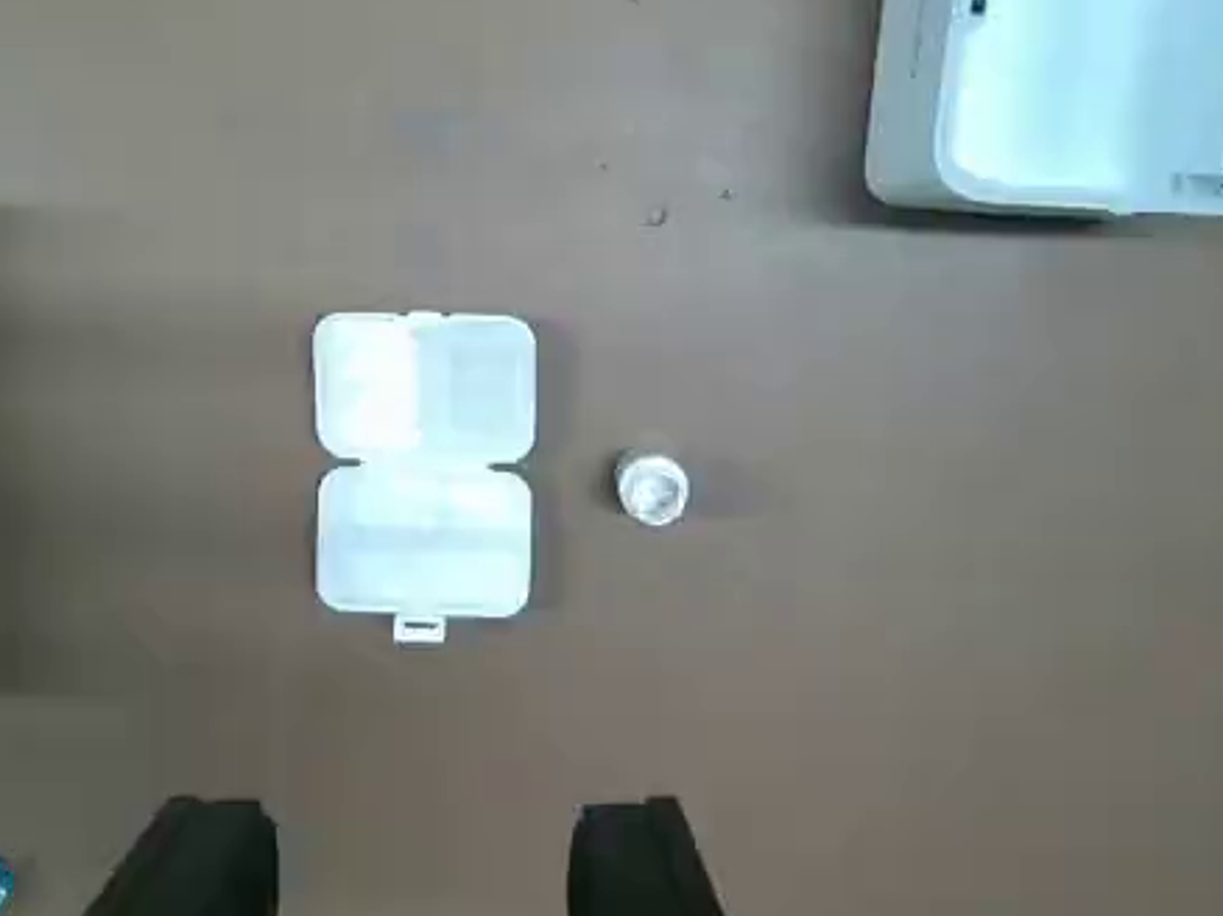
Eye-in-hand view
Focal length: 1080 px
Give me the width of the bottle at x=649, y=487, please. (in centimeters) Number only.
3.8
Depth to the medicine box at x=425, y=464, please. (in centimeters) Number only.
55.2
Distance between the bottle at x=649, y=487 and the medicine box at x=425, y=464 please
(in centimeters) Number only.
11.3
